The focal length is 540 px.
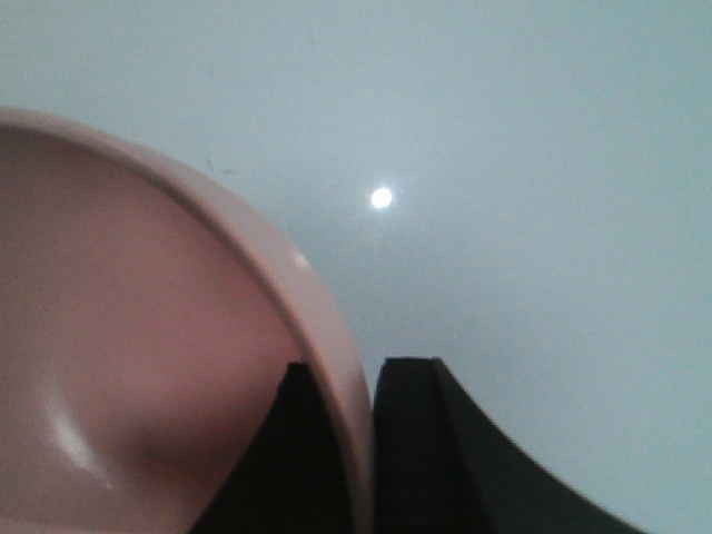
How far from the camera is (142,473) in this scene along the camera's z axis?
0.481 feet

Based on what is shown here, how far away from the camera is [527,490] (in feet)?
0.228

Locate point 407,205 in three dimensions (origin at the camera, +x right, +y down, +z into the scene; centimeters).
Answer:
(3.1, -3.3, 35.8)

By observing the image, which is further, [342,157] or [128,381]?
[342,157]

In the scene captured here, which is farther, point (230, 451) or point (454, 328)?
point (454, 328)

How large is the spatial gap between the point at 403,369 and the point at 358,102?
320 mm

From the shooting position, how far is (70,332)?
5.62 inches

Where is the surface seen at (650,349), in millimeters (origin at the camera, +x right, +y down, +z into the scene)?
(156, 51, 295)

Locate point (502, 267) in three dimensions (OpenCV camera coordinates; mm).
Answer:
(86, 7, 329)

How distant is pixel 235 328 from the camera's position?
13.9cm

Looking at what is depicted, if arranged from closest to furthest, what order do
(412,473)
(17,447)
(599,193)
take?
(412,473) → (17,447) → (599,193)

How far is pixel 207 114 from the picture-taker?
0.423 meters

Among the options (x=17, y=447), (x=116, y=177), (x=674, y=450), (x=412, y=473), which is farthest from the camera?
(x=674, y=450)

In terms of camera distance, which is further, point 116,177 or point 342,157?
point 342,157

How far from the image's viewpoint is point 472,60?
39.4 cm

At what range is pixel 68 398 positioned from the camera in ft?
0.479

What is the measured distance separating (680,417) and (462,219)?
0.520 feet

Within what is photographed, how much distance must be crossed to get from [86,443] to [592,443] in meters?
0.241

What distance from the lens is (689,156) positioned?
1.094 ft

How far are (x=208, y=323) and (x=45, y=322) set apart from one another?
0.042 metres

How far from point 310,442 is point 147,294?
0.073 m

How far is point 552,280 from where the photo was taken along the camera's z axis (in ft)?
1.049

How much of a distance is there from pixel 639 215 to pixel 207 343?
0.914ft
